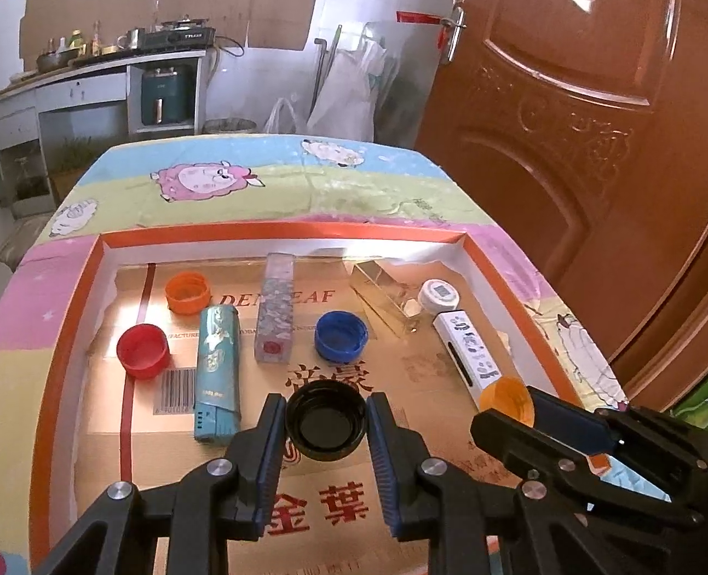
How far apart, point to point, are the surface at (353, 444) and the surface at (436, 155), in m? 0.957 m
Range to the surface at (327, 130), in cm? 132.7 cm
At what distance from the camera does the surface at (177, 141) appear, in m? 0.425 m
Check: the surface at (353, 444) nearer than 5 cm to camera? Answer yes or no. No
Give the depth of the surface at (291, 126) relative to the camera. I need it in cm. 112.5 cm
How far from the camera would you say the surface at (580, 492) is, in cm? 7.2 cm
